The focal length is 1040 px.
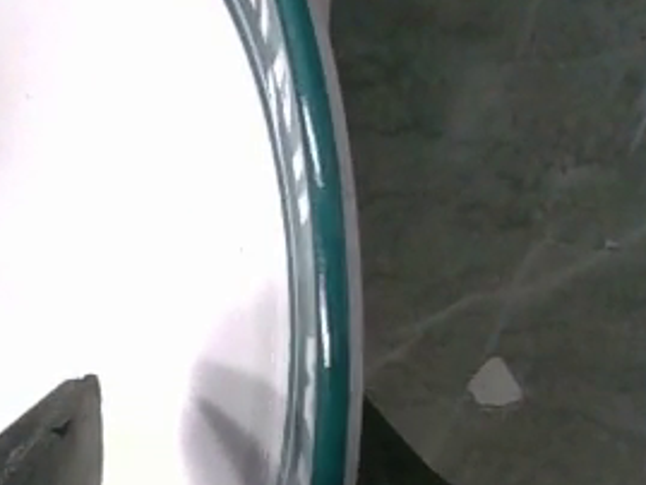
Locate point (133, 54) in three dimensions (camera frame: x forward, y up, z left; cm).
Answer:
(17.4, 3.2, 3.2)

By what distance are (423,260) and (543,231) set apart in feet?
0.081

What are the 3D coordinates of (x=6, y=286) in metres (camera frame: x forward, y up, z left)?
(0.221, -0.010, 0.069)

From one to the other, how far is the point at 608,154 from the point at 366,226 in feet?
0.163

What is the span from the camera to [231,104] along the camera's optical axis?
0.150 m

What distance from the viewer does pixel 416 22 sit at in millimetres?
177

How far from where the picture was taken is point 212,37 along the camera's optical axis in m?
0.152

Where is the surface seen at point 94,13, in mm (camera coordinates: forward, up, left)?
(181, 40, 40)

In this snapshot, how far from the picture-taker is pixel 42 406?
0.126 meters

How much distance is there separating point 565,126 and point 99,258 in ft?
0.282

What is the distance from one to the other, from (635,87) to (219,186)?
0.205 ft

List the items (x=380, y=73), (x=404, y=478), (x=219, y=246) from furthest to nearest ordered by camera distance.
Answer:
(x=380, y=73)
(x=219, y=246)
(x=404, y=478)

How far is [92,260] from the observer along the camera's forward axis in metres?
0.194

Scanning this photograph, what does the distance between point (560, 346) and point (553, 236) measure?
0.019m

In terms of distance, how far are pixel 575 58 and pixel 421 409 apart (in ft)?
0.236

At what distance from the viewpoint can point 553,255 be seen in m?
0.171

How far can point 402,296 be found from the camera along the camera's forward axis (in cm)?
19.3

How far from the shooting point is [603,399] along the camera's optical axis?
0.172 m

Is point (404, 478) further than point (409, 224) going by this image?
No

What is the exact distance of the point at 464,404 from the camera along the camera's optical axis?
0.623 ft

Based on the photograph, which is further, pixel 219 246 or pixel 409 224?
pixel 409 224

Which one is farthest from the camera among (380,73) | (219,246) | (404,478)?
(380,73)
